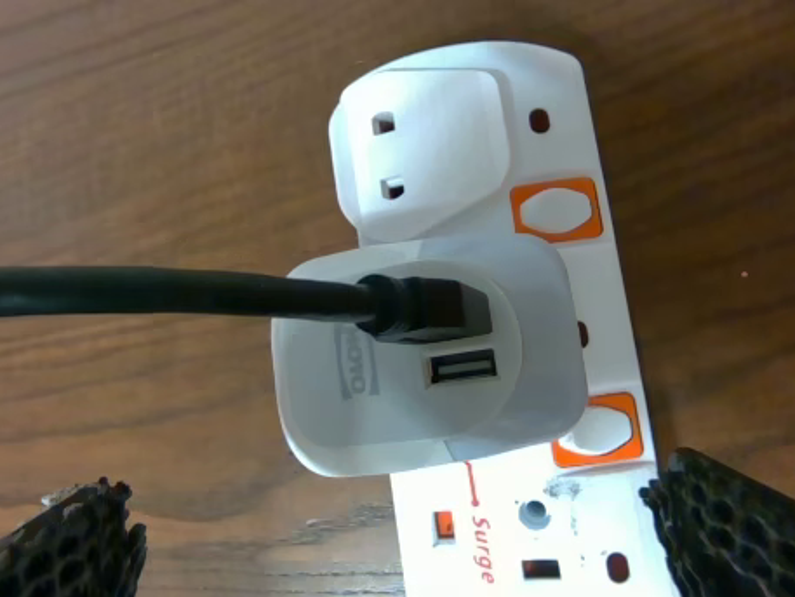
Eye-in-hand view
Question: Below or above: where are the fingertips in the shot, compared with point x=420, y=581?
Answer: Above

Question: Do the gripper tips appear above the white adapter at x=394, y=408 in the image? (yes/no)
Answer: No

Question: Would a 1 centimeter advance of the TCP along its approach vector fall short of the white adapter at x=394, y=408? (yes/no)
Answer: Yes

